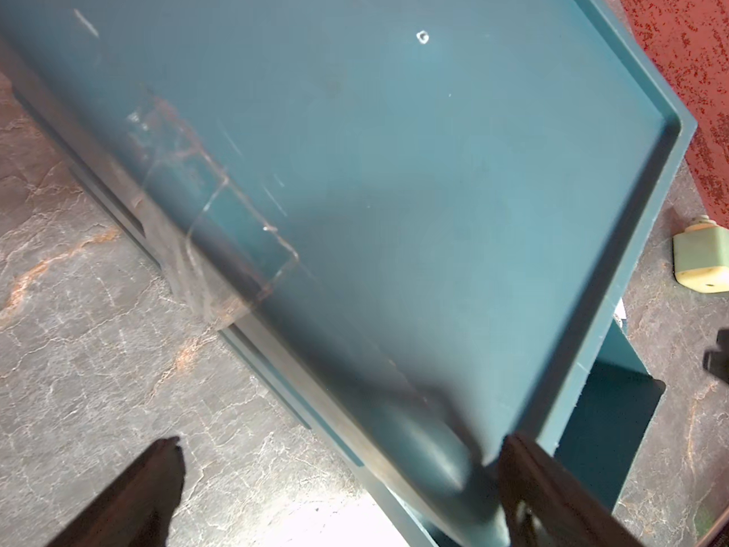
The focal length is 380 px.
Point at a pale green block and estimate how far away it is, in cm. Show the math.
Pixel: (713, 259)
Edge pixels: (712, 220), (718, 293)
Span in the image = √((718 - 712)² + (293 - 220)²) = 73 px
True span ≈ 8.6 cm
Distance from the camera = focal length × true span / span in the image = 380 × 8.6 / 73 = 44.8 cm
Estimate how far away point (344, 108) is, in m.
0.108
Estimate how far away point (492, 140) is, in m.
0.127
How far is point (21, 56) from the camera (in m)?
0.079
